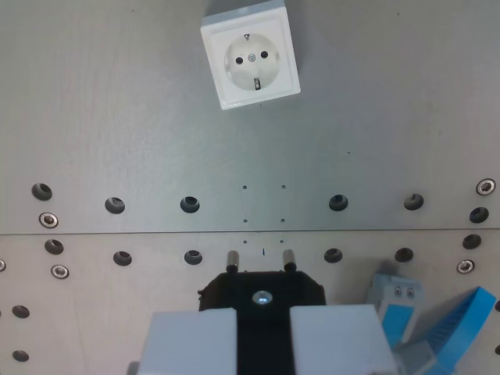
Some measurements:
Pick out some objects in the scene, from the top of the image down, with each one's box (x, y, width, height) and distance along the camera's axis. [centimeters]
white power socket: [201, 0, 100, 109]; 34.6 cm
blue plastic part: [425, 288, 71, 87]; 49.3 cm
blue plastic part: [382, 305, 31, 43]; 46.2 cm

